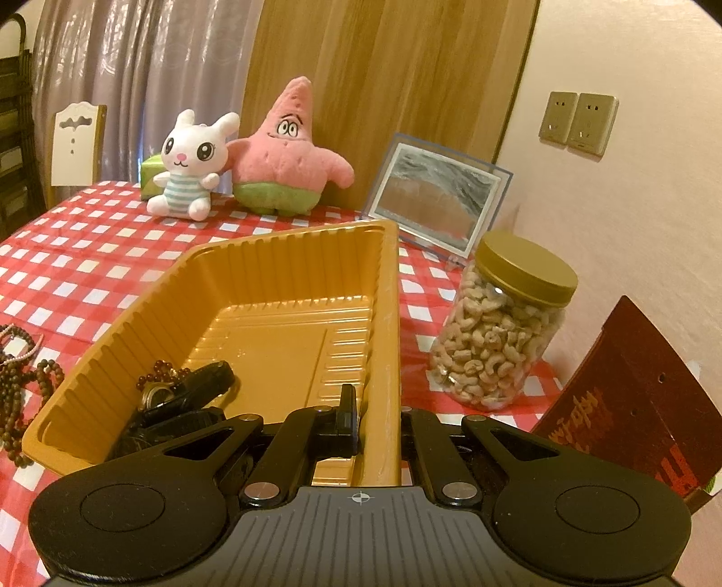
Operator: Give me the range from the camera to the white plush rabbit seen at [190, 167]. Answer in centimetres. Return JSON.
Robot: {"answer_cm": 42.7}
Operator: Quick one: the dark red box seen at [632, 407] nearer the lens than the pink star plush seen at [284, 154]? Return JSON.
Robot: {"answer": true}
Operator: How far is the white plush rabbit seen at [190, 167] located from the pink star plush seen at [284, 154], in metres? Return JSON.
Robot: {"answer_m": 0.149}
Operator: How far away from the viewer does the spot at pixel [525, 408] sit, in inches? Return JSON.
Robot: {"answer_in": 11.4}
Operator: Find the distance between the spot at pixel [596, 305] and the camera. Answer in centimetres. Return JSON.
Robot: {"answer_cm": 30.2}
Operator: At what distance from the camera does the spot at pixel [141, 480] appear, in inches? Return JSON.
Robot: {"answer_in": 2.0}
